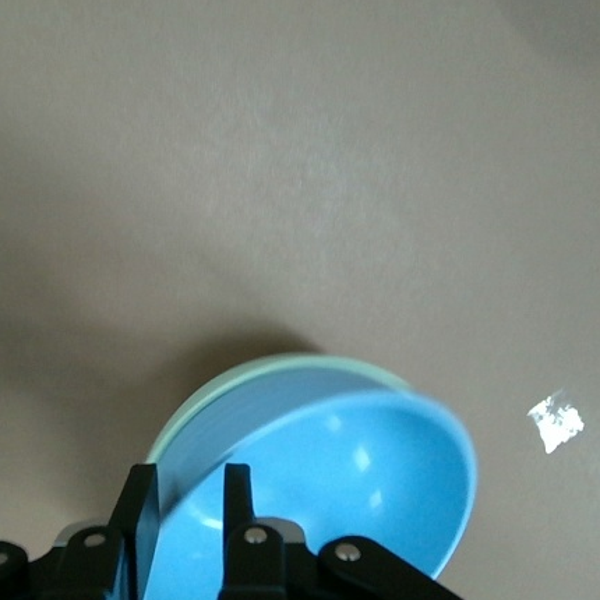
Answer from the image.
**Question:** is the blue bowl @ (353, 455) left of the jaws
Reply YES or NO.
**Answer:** NO

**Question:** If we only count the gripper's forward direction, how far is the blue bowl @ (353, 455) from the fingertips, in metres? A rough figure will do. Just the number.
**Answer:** 0.08

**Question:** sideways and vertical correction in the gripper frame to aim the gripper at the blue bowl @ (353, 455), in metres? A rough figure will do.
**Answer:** right 0.07 / down 0.02

